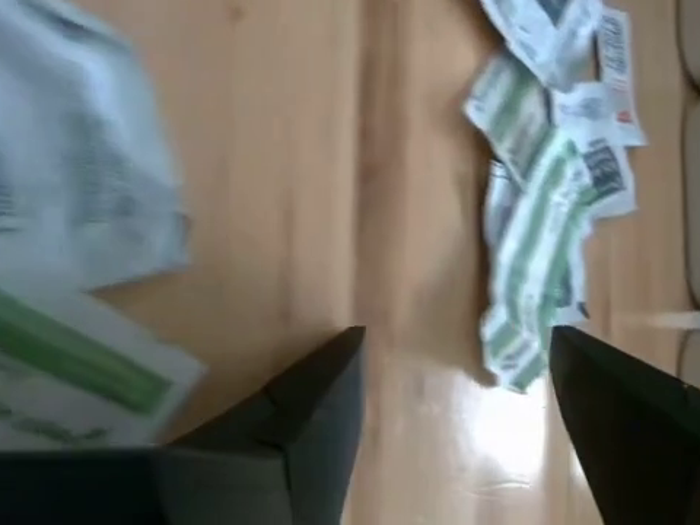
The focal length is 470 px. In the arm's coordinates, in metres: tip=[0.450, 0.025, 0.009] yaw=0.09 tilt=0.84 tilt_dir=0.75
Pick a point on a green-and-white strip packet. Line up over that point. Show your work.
Green-and-white strip packet: at (67, 381)
Spot straight below the gripper: (421, 341)
Error right in the image ≈ -0.073 m
Error up in the image ≈ -0.003 m
Image right, in the arm's axes = (cos(yaw), sin(yaw)) = (cos(0.09), sin(0.09)) = (0.996, 0.090)
Image up, in the arm's axes = (-sin(yaw), cos(yaw)) = (-0.090, 0.996)
Move = error right × image right + error up × image up = -0.073 × (0.996, 0.090) + (-0.003) × (-0.090, 0.996) = (-0.072, -0.010) m
Goal = tip + move = (0.450, 0.025) + (-0.072, -0.010) = (0.378, 0.015) m
Length of the move = √((-0.072)² + (-0.010)²) = 0.073 m
Lined up already (within 0.02 m)? 0.073 ≥ 0.02, so no
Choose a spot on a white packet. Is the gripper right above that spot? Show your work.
White packet: at (614, 34)
Spot straight below the gripper: (421, 341)
Error right in the image ≈ 0.112 m
Error up in the image ≈ 0.131 m
Image right, in the arm's axes = (cos(yaw), sin(yaw)) = (cos(0.09), sin(0.09)) = (0.996, 0.090)
Image up, in the arm's axes = (-sin(yaw), cos(yaw)) = (-0.090, 0.996)
Move = error right × image right + error up × image up = 0.112 × (0.996, 0.090) + 0.131 × (-0.090, 0.996) = (0.100, 0.141) m
Goal = tip + move = (0.450, 0.025) + (0.100, 0.141) = (0.550, 0.166) m
Length of the move = √(0.100² + 0.141²) = 0.173 m
Lined up (within 0.02 m)? 0.173 ≥ 0.02, so no
